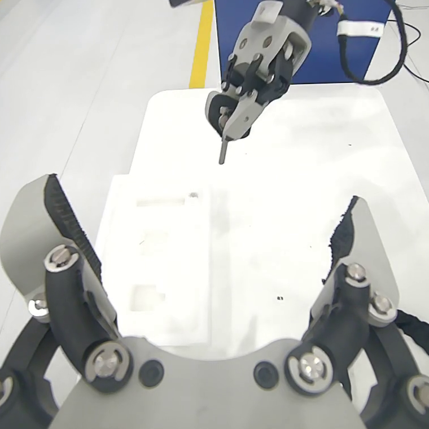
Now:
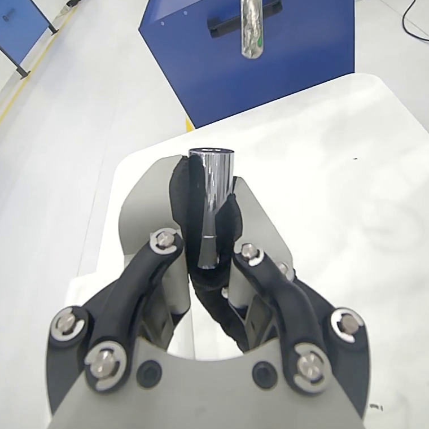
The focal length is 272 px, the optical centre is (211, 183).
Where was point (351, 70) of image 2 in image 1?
[361, 80]
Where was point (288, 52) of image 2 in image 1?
[322, 49]
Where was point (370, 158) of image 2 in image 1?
[360, 148]
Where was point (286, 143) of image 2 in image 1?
[302, 120]
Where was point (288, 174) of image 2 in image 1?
[300, 143]
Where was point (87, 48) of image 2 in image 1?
out of view
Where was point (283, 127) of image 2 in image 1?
[302, 107]
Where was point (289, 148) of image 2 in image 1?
[304, 124]
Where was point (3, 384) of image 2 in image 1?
out of view
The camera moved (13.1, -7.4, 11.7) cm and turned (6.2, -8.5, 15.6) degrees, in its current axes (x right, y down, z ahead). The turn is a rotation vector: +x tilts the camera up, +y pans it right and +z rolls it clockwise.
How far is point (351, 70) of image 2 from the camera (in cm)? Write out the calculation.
Same point in image 1: (361, 80)
Lens distortion: small
Corrected for the turn = (361, 80) rotated by (-6.2, 8.5, -15.6) degrees = (378, 62)
Parallax in x = 378 - 351 = 27 px
Pixels from centre = 378 - 211 = 167 px
Depth = (focal length · move right - pixels from centre · move ahead) / parallax = (272 · 13.1 - 167 · 11.7) / 27 = (3563.2 - 1953.9) / 27 = 1609.3 / 27 = 59.6 cm
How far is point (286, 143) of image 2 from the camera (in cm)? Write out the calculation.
Same point in image 1: (302, 120)
Lens distortion: small
Corrected for the turn = (302, 120) rotated by (-6.2, 8.5, -15.6) degrees = (329, 119)
Parallax in x = 329 - 286 = 43 px
Pixels from centre = 329 - 211 = 118 px
Depth = (focal length · move right - pixels from centre · move ahead) / parallax = (272 · 13.1 - 118 · 11.7) / 43 = (3563.2 - 1380.6) / 43 = 2182.6 / 43 = 50.8 cm
